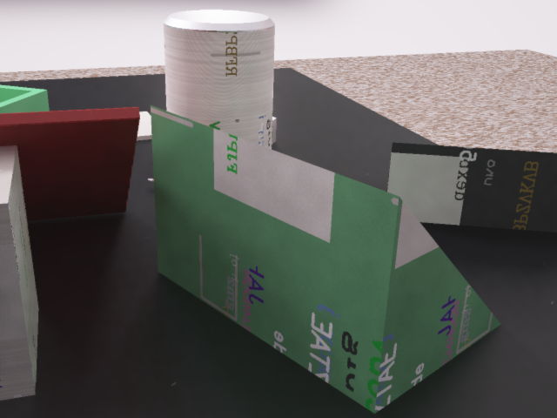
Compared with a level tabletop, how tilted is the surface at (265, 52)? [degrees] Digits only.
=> 90
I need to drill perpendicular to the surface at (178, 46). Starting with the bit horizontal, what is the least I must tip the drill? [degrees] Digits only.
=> 0
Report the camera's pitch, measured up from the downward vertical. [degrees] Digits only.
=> 67
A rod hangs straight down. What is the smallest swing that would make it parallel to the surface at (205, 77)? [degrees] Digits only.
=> 0
